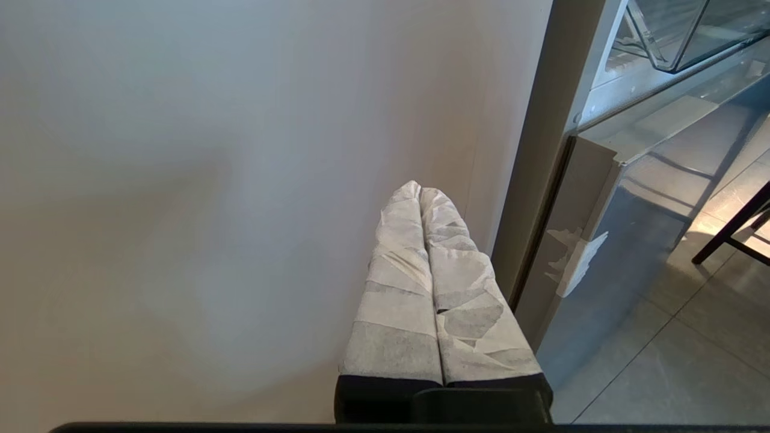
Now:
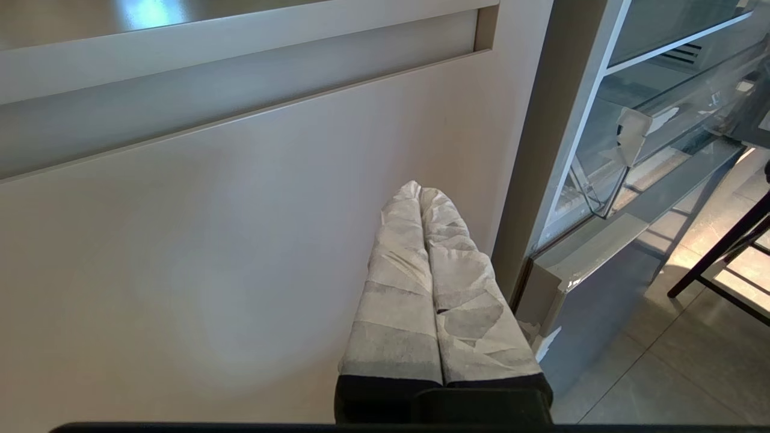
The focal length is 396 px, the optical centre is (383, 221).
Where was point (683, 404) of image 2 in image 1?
[717, 374]
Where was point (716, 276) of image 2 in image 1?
[744, 242]
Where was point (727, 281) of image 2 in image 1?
[757, 247]
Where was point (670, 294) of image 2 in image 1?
[695, 261]
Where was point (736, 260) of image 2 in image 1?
[764, 226]
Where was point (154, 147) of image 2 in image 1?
out of view
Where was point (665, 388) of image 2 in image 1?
[695, 357]
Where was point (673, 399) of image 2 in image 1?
[705, 369]
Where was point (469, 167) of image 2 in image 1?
out of view
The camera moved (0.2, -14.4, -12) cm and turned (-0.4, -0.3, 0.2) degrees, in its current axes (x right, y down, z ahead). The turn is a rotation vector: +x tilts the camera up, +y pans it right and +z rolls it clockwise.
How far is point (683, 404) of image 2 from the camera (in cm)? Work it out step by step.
Same point in image 1: (717, 374)
Lens distortion: small
Without the rotation = (717, 374) rotated by (0.4, 0.3, -0.2) degrees = (720, 370)
Parallax in x = 720 - 683 = 37 px
Pixels from centre = 720 - 383 = 337 px
Depth = (focal length * move right - pixels from centre * move ahead) / parallax = (396 * 0.2 - 337 * (-12)) / 37 = (79.2 - (-4044)) / 37 = 4123.2 / 37 = 111.4 cm
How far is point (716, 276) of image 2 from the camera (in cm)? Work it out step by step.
Same point in image 1: (744, 242)
Lens distortion: small
Without the rotation = (744, 242) rotated by (0.4, 0.3, -0.2) degrees = (748, 238)
Parallax in y = 238 - 276 = -38 px
Pixels from centre = 238 - 221 = 17 px
Depth = (focal length * move down - pixels from centre * move ahead) / parallax = (396 * (-14.4) - 17 * (-12)) / (-38) = (-5702.4 - (-204)) / (-38) = -5498.4 / (-38) = 144.7 cm
